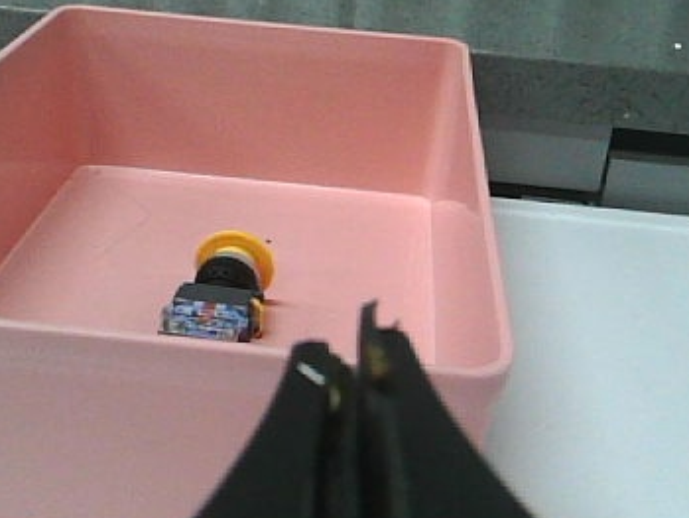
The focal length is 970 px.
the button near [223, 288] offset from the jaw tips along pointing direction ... 28.1 centimetres
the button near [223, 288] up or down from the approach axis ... Down
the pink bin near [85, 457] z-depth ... 30.1 centimetres
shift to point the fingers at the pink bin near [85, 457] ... 8.1 centimetres to the left, 12.5 centimetres down
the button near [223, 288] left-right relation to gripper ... Left
